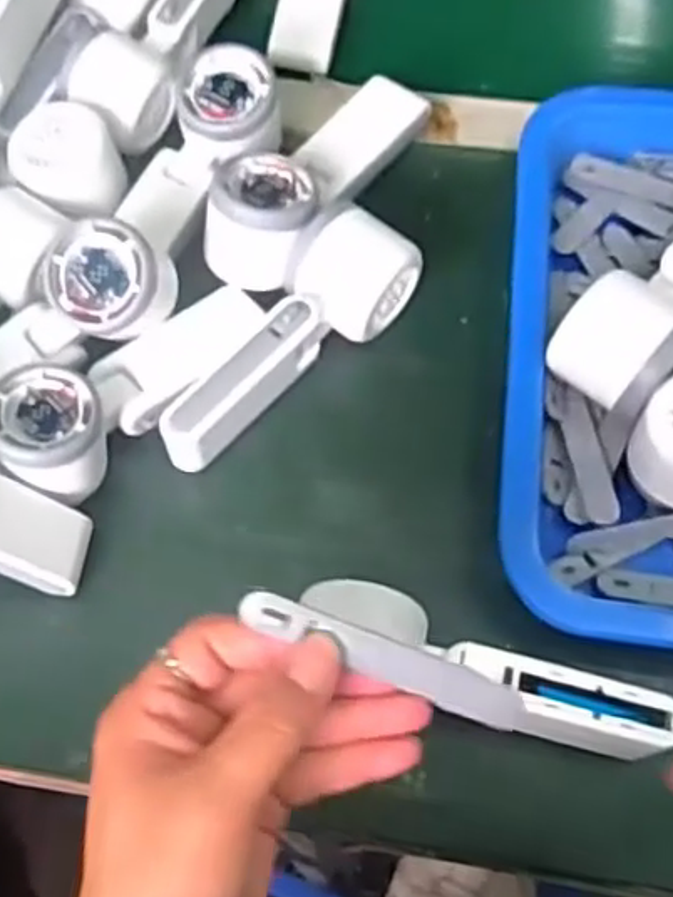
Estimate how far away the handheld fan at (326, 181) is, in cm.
53.1
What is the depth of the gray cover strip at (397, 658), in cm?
30.7
